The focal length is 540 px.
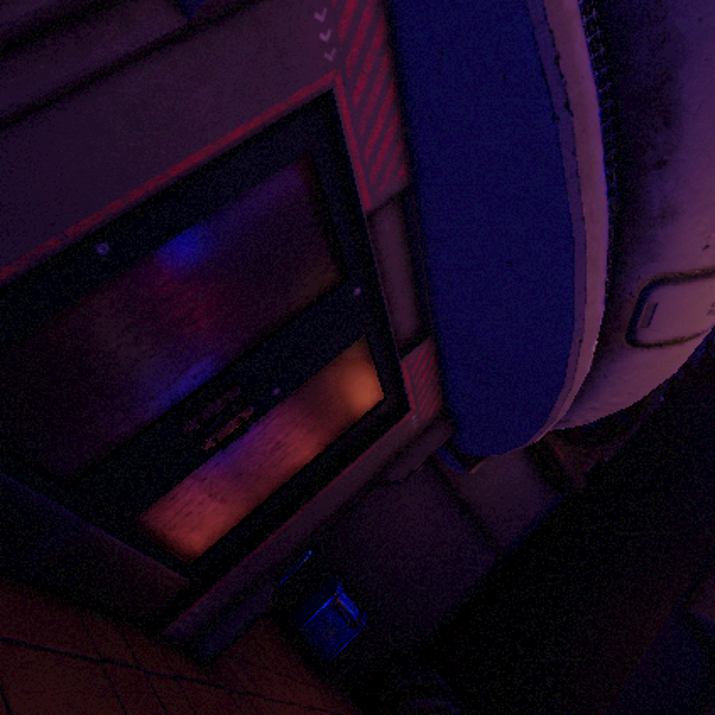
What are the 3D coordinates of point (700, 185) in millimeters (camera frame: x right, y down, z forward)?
(1593, -797, 2424)

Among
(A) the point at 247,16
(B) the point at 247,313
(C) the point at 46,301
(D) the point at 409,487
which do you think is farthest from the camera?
(D) the point at 409,487

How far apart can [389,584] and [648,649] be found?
5013 millimetres

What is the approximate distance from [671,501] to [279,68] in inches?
532

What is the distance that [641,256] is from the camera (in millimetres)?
2771

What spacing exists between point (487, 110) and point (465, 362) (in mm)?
2082

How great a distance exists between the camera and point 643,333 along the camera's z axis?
10.5ft

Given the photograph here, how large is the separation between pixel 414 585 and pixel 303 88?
10.4 meters

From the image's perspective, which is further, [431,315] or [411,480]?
[411,480]

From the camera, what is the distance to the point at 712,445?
13.0m

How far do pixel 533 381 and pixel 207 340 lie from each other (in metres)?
2.02

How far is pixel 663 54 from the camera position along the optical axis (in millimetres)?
2123

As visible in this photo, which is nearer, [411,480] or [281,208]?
[281,208]

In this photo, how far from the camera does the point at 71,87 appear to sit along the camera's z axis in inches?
71.9

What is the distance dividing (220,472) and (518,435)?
223 centimetres

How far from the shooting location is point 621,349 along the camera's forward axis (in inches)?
132

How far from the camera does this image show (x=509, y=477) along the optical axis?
11.6 metres

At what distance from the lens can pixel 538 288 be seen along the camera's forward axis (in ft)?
9.17

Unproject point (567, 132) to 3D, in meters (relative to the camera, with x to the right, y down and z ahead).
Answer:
(0.83, -0.88, 2.10)

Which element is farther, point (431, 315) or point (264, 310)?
point (431, 315)

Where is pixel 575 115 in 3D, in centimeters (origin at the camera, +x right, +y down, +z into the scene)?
(85, -93, 206)

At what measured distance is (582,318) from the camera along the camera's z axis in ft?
8.94

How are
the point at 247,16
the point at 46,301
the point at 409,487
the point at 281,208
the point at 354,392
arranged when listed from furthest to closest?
1. the point at 409,487
2. the point at 354,392
3. the point at 281,208
4. the point at 46,301
5. the point at 247,16
